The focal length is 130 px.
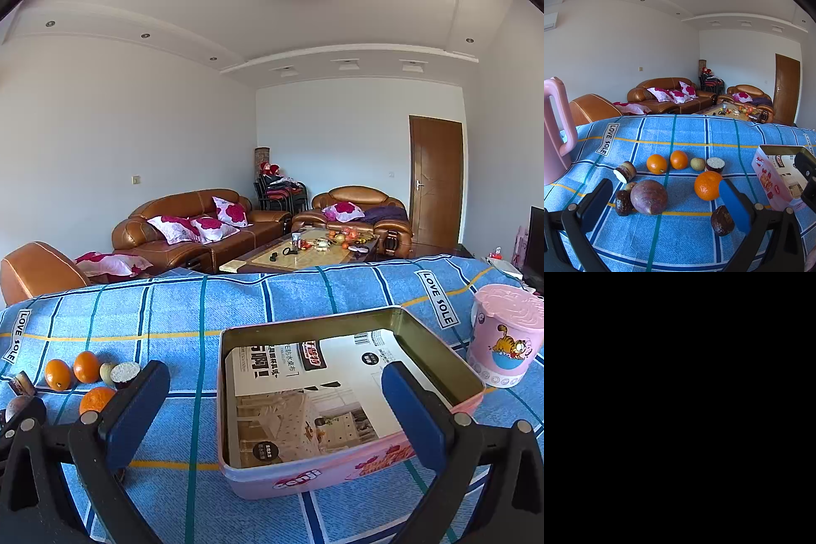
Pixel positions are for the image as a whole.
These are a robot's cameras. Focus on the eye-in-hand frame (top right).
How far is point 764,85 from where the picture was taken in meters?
3.076

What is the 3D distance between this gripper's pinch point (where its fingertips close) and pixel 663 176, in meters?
0.100

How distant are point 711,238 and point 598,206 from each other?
0.135 metres

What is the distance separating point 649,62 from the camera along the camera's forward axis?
242.8cm

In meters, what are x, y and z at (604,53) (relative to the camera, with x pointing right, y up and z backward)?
(-1.234, 1.469, -1.579)

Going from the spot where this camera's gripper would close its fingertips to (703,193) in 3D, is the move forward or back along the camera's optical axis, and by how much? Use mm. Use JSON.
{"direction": "forward", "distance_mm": 38}

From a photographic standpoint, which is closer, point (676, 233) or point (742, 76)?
point (676, 233)

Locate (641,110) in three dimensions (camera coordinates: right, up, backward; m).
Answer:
(-0.396, 0.275, -1.296)

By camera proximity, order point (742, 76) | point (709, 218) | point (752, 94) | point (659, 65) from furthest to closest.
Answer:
point (742, 76), point (752, 94), point (659, 65), point (709, 218)

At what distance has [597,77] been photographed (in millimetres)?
1652

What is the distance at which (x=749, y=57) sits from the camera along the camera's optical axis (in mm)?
2993

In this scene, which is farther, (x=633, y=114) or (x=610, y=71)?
(x=610, y=71)

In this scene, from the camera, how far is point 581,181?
0.181m

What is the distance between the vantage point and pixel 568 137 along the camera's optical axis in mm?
184

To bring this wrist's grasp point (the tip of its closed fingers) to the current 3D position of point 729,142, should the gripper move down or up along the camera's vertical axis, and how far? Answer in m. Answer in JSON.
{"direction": "up", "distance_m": 0.028}

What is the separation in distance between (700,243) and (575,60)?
7.726 ft

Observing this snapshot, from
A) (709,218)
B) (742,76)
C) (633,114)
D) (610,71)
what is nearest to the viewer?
(709,218)

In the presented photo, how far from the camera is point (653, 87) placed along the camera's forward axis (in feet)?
7.259

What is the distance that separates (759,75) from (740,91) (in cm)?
92.8

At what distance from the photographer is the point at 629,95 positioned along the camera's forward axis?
7.306ft

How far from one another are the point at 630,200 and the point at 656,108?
178.5 centimetres

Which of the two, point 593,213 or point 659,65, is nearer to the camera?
point 593,213

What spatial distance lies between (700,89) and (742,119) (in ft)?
9.053

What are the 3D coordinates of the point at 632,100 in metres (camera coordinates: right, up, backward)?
(-0.858, 0.669, -2.187)

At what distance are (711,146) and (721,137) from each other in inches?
1.42

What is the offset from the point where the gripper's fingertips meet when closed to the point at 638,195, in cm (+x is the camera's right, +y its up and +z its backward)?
(-3.2, -2.8, -0.6)

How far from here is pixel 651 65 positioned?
2478 millimetres
